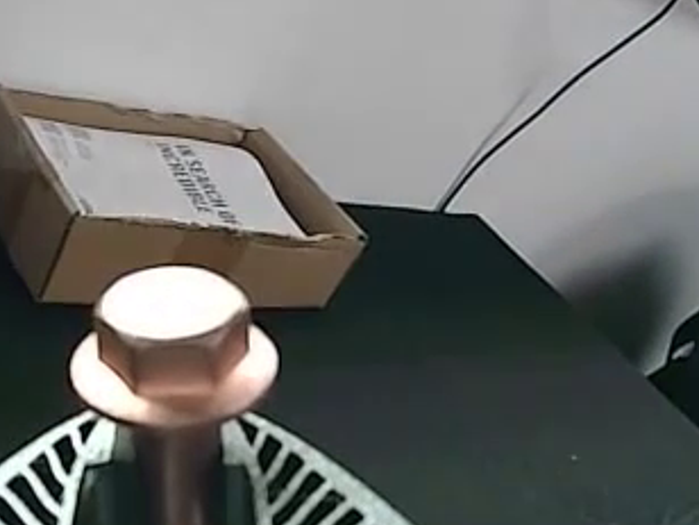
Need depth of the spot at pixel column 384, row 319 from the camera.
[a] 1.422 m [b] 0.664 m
b
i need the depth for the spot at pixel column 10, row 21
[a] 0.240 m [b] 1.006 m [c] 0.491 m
c
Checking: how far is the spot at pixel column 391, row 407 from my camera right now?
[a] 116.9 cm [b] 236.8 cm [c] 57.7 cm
c
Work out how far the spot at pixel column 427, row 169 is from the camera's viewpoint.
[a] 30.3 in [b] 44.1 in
a
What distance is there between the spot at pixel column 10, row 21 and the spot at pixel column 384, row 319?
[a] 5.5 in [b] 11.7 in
b
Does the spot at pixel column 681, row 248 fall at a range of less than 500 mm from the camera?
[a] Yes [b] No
b
